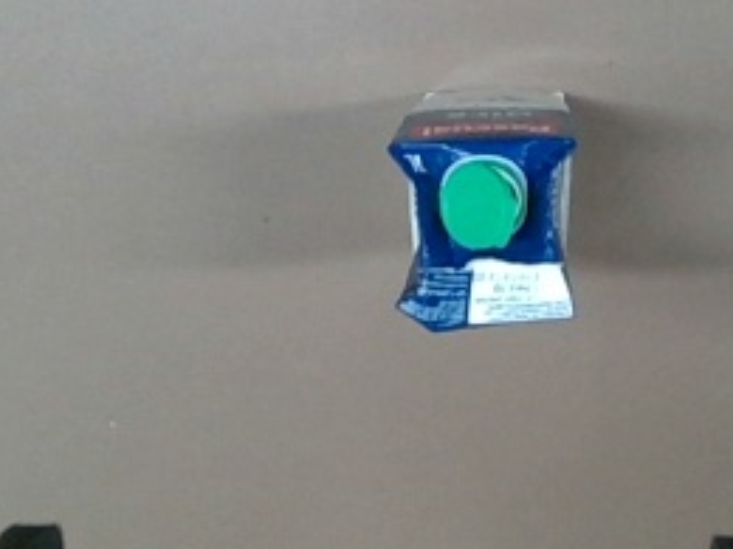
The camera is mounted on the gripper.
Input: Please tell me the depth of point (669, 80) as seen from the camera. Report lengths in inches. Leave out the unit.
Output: 22.4
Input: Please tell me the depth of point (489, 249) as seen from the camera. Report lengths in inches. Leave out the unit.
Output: 15.8
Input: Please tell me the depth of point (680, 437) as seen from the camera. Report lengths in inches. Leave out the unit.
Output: 24.4
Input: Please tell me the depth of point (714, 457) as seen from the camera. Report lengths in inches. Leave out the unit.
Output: 24.5
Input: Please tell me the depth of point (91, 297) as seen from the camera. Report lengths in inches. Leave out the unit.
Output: 25.4
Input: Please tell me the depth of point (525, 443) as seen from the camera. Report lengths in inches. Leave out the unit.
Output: 25.0
